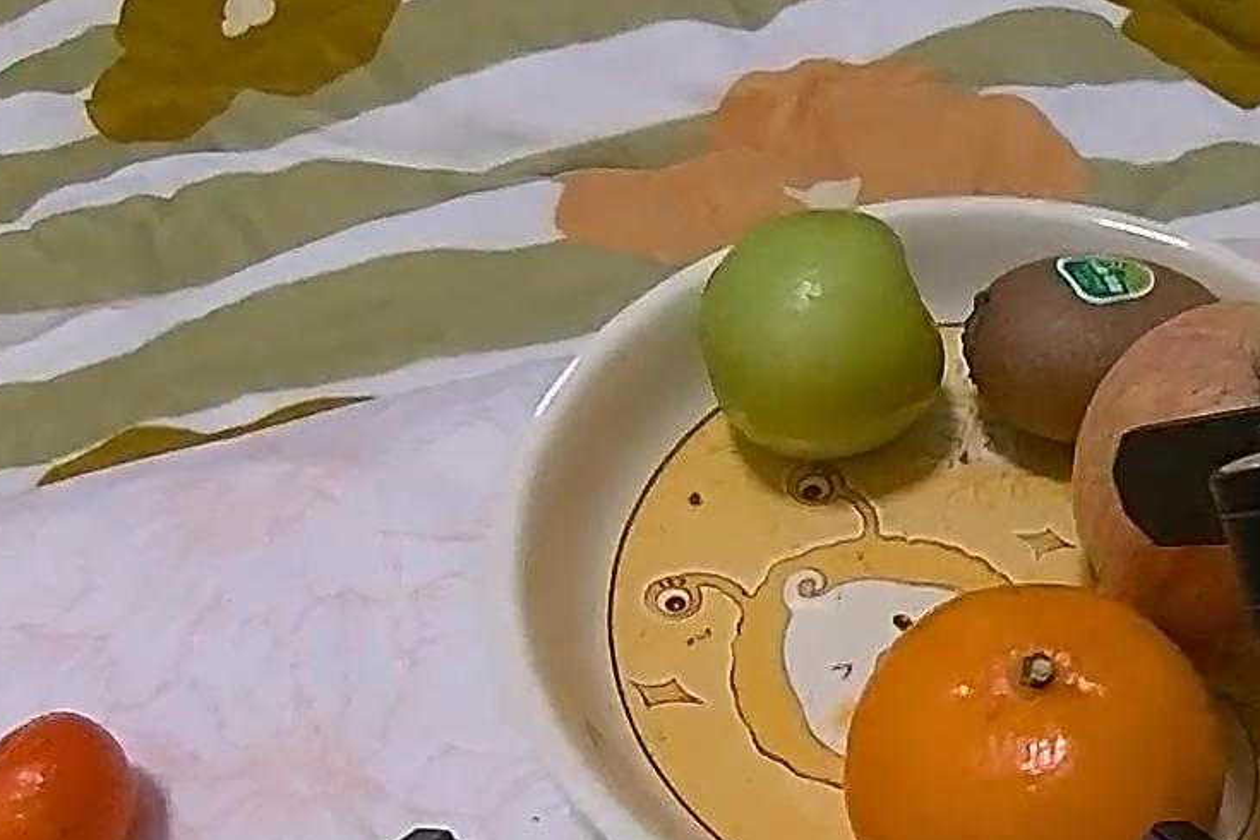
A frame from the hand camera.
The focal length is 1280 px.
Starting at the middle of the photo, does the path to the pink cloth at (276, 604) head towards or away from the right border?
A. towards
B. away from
B
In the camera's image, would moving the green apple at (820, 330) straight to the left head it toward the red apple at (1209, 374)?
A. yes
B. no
B
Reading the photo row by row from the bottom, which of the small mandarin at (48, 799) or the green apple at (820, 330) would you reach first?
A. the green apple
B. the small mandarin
B
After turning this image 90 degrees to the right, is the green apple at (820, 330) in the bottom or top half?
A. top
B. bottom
B
